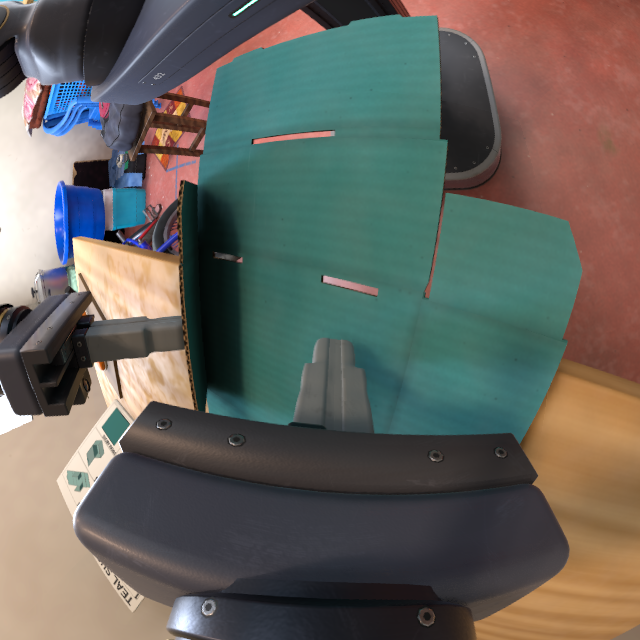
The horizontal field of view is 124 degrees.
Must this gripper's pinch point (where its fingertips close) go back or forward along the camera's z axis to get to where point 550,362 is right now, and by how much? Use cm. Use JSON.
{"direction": "back", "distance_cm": 5.0}

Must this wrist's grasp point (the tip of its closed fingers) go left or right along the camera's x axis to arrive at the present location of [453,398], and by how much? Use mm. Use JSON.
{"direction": "right", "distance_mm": 66}

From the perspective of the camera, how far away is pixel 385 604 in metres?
0.03

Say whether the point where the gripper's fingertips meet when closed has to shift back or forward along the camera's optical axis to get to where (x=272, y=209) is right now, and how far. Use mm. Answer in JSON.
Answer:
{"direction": "forward", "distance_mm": 19}

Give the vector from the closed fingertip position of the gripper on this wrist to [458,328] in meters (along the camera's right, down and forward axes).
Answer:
(0.062, -0.015, -0.025)

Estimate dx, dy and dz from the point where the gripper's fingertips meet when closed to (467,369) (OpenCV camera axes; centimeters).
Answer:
(7.0, 0.7, -2.3)

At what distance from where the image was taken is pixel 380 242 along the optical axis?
0.15 metres

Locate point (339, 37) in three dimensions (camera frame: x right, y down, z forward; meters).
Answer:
(0.012, -0.172, 0.121)

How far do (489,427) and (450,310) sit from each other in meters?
0.07

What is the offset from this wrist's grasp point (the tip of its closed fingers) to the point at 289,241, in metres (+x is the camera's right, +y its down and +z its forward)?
(-0.027, -0.069, 0.019)

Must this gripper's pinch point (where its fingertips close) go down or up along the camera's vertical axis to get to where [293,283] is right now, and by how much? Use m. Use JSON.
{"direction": "up", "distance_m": 0.043}

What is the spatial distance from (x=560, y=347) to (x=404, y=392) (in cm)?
9.2

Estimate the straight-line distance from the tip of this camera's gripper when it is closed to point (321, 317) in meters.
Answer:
0.03

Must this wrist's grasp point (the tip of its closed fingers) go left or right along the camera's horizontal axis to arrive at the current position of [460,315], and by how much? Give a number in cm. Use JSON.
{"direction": "right", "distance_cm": 6.3}

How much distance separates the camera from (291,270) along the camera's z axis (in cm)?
18.6

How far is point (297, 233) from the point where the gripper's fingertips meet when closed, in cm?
7.7

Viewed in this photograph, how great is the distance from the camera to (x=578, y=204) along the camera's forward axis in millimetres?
607

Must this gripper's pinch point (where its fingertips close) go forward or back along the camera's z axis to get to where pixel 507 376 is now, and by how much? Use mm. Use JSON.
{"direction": "back", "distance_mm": 35}

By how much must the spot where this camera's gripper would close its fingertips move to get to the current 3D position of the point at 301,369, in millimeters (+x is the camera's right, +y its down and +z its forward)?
(-20, 16, 42)
